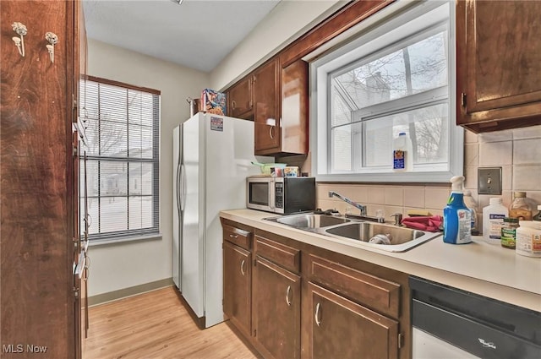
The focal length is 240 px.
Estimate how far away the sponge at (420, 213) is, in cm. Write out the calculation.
Opposite edges: (406, 213), (430, 212)
Real size ≈ 13.5 cm
Apparent size = √((430 − 406)² + (213 − 212)²) = 24 px
Distance = focal length × real size / apparent size = 240 × 13.5 / 24 = 135.0 cm
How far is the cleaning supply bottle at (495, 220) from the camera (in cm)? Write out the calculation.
Opposite edges: (495, 197), (494, 244)
Real size ≈ 20.1 cm
Apparent size = √((495 − 494)² + (244 − 197)²) = 47 px
Distance = focal length × real size / apparent size = 240 × 20.1 / 47 = 102.6 cm
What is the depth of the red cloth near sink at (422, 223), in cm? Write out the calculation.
Opposite edges: (401, 224), (442, 223)
Real size ≈ 21.5 cm
Apparent size = √((442 − 401)² + (224 − 223)²) = 41 px
Distance = focal length × real size / apparent size = 240 × 21.5 / 41 = 125.9 cm
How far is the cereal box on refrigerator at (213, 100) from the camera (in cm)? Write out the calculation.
Opposite edges: (212, 89), (212, 114)
Real size ≈ 23.6 cm
Apparent size = 114 − 89 = 25 px
Distance = focal length × real size / apparent size = 240 × 23.6 / 25 = 226.6 cm
